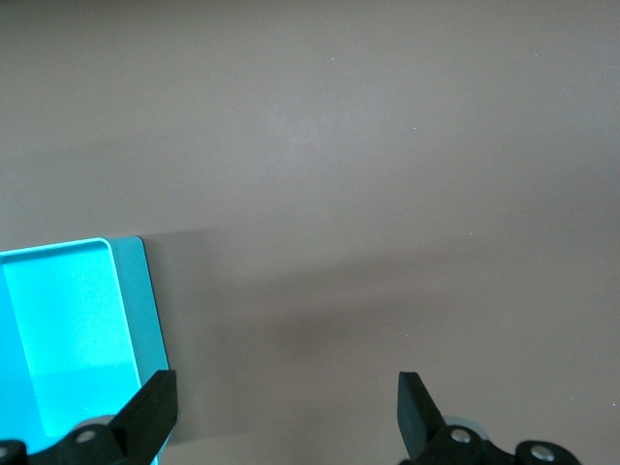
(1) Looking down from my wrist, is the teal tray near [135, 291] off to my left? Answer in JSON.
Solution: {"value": true}
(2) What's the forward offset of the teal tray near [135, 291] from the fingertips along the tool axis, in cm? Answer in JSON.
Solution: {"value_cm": 35.1}
